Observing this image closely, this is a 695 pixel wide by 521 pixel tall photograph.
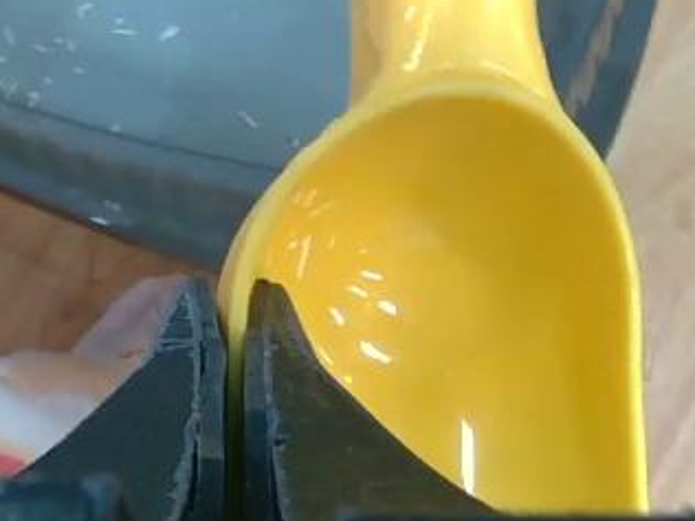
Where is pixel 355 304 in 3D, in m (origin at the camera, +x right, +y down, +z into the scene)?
(0.001, 0.006, 0.146)

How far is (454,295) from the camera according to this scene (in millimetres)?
148

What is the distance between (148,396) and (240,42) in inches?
14.76

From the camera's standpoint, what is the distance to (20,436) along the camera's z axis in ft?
0.87

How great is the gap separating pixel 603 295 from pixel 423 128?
36 millimetres

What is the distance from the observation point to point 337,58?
0.45 m

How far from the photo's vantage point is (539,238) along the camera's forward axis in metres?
0.14

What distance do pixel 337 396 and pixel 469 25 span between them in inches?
2.11

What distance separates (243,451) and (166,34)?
39.3cm

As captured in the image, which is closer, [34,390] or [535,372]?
[535,372]

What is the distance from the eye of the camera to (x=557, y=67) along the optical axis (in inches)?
12.79

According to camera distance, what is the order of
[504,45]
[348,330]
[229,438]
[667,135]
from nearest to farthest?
[229,438] < [504,45] < [348,330] < [667,135]

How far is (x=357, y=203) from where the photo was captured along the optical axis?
137 mm

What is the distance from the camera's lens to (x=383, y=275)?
146 millimetres

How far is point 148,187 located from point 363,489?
0.28m

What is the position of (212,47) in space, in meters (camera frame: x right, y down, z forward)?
(-0.066, -0.104, 0.453)

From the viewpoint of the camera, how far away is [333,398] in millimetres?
102

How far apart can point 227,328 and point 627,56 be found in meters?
0.28

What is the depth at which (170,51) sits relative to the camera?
0.45m

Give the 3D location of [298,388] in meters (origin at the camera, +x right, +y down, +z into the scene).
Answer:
(-0.006, 0.014, 0.104)

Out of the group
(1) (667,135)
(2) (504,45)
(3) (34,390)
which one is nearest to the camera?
(2) (504,45)

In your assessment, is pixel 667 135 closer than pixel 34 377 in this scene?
No

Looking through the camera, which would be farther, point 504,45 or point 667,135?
point 667,135
